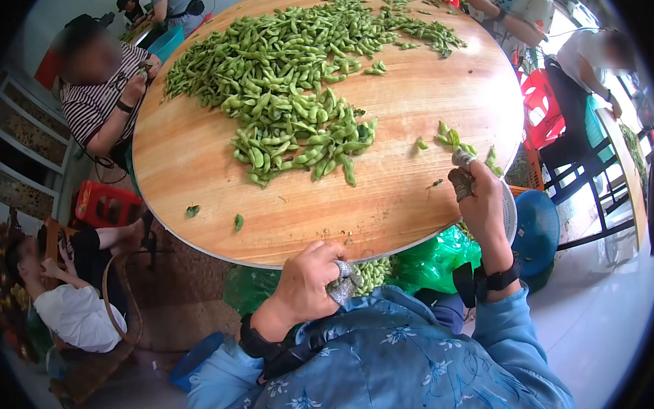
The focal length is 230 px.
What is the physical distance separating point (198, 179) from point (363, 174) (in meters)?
0.311

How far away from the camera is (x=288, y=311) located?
0.243 metres

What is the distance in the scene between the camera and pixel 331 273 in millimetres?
251

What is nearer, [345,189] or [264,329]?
[264,329]

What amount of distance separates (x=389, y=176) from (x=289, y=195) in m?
0.157

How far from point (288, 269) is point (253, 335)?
10.0 centimetres

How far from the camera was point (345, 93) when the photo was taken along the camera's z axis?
397mm

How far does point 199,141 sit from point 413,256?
53.2 centimetres

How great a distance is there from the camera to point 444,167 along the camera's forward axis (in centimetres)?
33.2

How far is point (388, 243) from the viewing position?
31.2 cm

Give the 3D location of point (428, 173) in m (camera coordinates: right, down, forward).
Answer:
(0.160, -0.048, 0.332)

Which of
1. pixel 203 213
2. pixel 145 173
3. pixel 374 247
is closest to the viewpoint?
pixel 374 247

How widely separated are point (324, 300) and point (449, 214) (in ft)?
0.724

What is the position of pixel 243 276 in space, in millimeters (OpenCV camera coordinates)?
(-211, 182, 530)

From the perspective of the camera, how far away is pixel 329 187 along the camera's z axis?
1.142ft

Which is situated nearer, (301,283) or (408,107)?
(301,283)

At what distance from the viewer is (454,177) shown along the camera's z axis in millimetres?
270

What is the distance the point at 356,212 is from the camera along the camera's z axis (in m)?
0.330

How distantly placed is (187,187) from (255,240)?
0.634 feet

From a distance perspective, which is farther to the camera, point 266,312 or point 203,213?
point 203,213

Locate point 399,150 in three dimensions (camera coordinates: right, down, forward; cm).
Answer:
(11.8, -8.7, 35.0)

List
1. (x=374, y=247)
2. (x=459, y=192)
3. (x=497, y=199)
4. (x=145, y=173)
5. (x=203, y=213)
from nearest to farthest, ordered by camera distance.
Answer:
(x=497, y=199), (x=459, y=192), (x=374, y=247), (x=203, y=213), (x=145, y=173)

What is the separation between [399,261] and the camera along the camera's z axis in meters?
0.518
